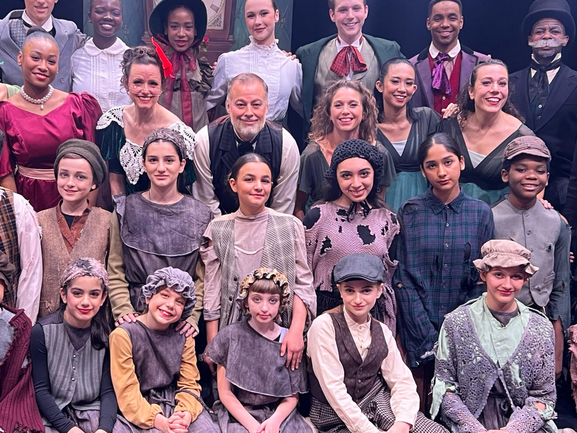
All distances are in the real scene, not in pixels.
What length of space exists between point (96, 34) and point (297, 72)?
1140 millimetres

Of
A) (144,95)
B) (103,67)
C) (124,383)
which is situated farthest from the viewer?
(103,67)

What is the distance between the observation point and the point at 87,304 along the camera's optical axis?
3.04 meters

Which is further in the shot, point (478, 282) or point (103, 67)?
point (103, 67)

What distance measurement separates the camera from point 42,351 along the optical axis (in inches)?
121

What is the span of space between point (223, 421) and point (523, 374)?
1.15 m

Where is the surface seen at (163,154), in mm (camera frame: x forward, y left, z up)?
(3365, 505, 250)

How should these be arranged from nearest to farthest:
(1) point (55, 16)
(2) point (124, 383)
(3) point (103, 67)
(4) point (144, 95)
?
(2) point (124, 383), (4) point (144, 95), (3) point (103, 67), (1) point (55, 16)

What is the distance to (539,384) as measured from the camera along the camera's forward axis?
320cm

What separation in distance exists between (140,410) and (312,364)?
0.67m

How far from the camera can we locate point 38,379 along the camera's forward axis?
303 cm

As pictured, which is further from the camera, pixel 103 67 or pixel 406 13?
pixel 406 13

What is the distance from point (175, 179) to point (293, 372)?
930mm

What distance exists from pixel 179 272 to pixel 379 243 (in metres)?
0.87

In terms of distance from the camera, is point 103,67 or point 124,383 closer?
point 124,383

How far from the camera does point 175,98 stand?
4.17 metres

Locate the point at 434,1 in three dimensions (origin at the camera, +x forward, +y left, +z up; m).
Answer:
(4.39, -0.74, 1.10)

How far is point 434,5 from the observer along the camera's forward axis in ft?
14.5

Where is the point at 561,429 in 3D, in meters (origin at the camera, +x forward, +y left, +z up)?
(3.44, -1.10, -0.86)

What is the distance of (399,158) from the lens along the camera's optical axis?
3.92 m

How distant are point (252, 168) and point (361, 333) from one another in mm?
783

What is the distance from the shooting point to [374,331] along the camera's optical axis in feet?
10.6

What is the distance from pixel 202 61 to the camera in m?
4.24
